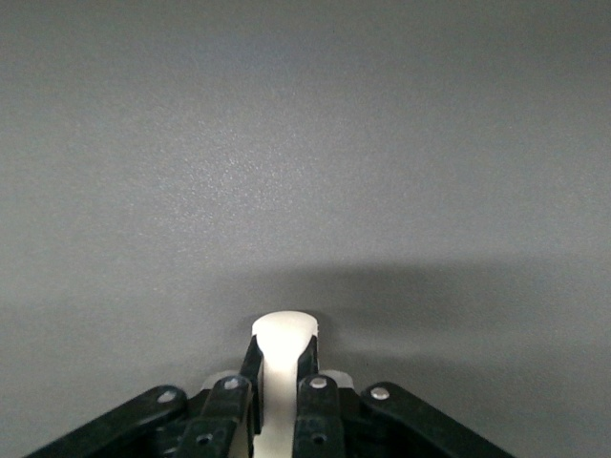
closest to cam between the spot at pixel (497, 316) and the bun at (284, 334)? The bun at (284, 334)
